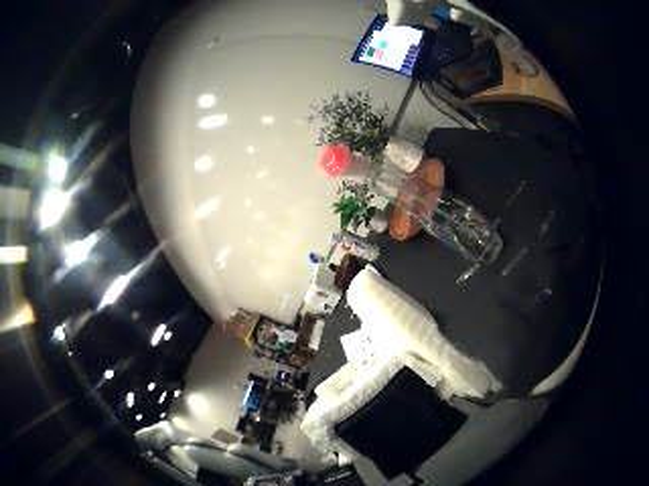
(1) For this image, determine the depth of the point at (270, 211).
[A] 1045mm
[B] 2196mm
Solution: A
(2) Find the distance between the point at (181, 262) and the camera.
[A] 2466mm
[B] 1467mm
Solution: A
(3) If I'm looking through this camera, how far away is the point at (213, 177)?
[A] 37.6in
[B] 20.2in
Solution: A
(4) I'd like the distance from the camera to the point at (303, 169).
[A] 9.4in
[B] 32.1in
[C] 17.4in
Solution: B
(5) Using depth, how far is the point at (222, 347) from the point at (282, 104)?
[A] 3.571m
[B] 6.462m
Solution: B
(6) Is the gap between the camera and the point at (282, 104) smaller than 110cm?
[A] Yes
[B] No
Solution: A
